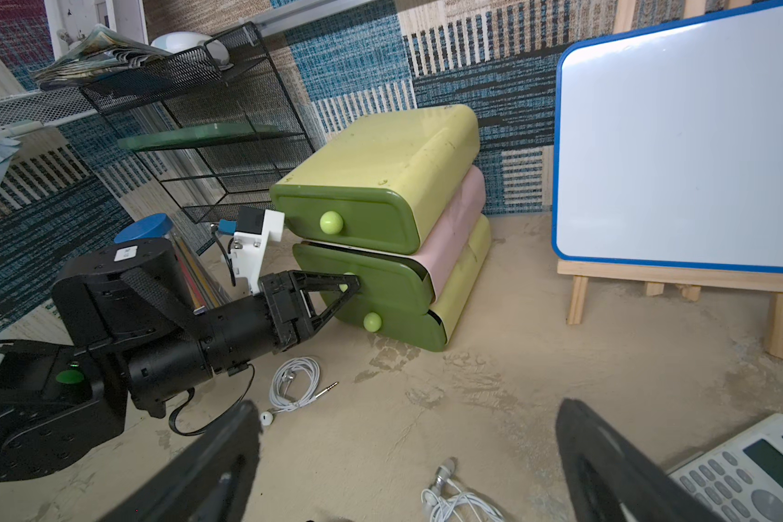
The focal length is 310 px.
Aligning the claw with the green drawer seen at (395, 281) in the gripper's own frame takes 2.0 centimetres left and 10.5 centimetres down.
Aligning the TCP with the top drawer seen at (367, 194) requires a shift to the left.
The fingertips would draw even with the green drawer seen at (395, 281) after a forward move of 23.4 centimetres.
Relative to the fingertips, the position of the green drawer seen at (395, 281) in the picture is higher.
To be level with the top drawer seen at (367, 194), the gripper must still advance 21.6 centimetres.
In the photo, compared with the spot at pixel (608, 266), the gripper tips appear lower.
